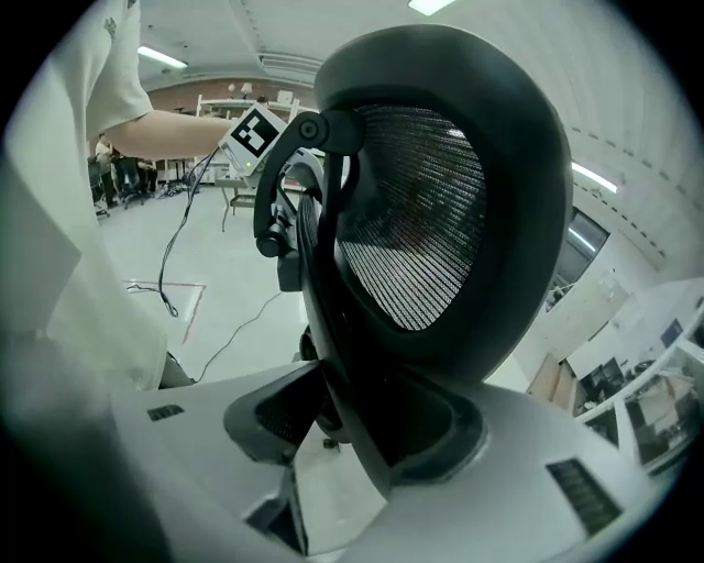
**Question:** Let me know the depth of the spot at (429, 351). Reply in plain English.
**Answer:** 9.2 cm, roughly.

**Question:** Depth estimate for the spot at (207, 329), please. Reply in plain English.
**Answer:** I'd say 97.0 cm.

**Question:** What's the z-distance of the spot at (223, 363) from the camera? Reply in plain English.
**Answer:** 85.7 cm from the camera.

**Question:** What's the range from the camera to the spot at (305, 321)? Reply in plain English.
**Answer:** I'd estimate 131.8 cm.

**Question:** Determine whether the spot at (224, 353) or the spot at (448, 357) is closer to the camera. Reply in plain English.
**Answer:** It looks like the spot at (448, 357) is nearer.

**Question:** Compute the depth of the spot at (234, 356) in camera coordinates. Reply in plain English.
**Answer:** The depth is 91.6 cm.

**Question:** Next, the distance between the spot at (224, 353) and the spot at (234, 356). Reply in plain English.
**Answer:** It's about 7.6 cm.

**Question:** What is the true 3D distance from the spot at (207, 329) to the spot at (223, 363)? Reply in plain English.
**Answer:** I get 31.1 cm.

